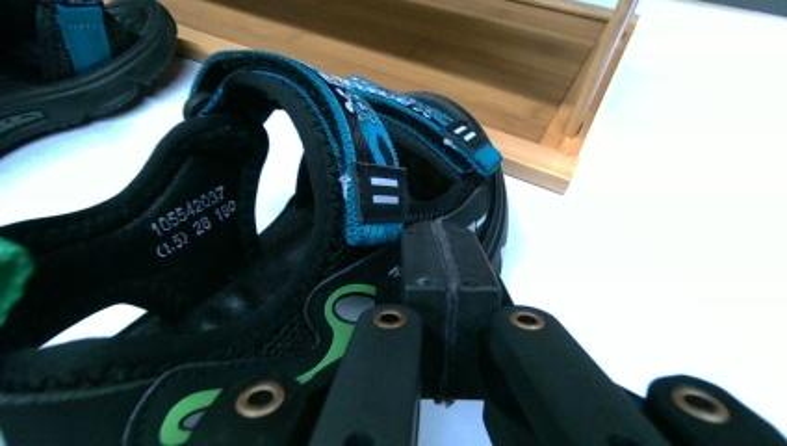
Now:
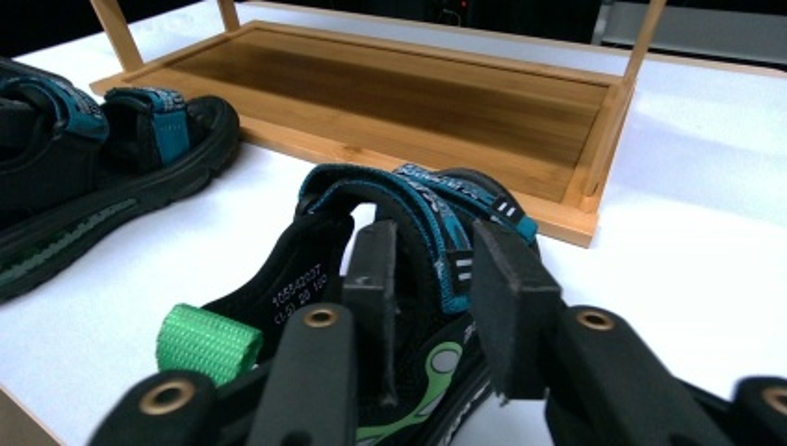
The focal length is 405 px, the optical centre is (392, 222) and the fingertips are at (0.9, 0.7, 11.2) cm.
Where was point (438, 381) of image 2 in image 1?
[346, 334]
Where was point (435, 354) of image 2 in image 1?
[339, 297]
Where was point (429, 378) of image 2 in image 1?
[333, 329]
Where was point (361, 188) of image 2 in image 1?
[255, 78]
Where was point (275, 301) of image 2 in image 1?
[155, 228]
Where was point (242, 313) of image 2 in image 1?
[96, 238]
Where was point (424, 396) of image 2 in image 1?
[326, 354]
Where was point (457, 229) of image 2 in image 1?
[382, 141]
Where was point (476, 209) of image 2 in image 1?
[425, 129]
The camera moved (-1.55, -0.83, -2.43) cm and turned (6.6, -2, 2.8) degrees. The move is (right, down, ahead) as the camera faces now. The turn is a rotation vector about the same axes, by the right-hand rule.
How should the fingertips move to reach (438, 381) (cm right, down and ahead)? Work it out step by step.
Same point in image 1: (346, 334)
Lens distortion: small
With the camera's turn undone = (346, 334) rotated by (-6.6, 2, -2.8) degrees = (366, 388)
Parallax in x = 366 - 438 = -72 px
Pixels from centre = 366 - 392 = -26 px
Depth = (focal length · move right - pixels from centre · move ahead) / parallax = (405 · (-1.55) - (-26) · (-2.43)) / (-72) = (-627.75 - 63.18) / (-72) = -690.93 / (-72) = 9.6 cm
Right of the camera = (x - centre x) · depth / focal length = (438 - 392) · 9.6 / 405 = 1.1 cm
Down from the camera = (y - centre y) · depth / focal length = (381 - 222) · 9.6 / 405 = 3.8 cm
Offset = (right, down, depth) - fingertips = (1.1, 3.8, 9.6) - (0.9, 0.7, 11.2) = (0.2, 3.1, -1.6) cm
Between the fingers? no
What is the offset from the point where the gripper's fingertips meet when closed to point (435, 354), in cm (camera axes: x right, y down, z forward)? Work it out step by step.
Same point in image 1: (339, 297)
Lens distortion: small
With the camera's turn undone = (339, 297) rotated by (-6.6, 2, -2.8) degrees = (357, 348)
Parallax in x = 357 - 435 = -78 px
Pixels from centre = 357 - 392 = -35 px
Depth = (focal length · move right - pixels from centre · move ahead) / parallax = (405 · (-1.55) - (-35) · (-2.43)) / (-78) = (-627.75 - 85.05) / (-78) = -712.8 / (-78) = 9.1 cm
Right of the camera = (x - centre x) · depth / focal length = (435 - 392) · 9.1 / 405 = 1.0 cm
Down from the camera = (y - centre y) · depth / focal length = (354 - 222) · 9.1 / 405 = 3.0 cm
Offset = (right, down, depth) - fingertips = (1.0, 3.0, 9.1) - (0.9, 0.7, 11.2) = (0.1, 2.3, -2.1) cm
Between the fingers? maybe
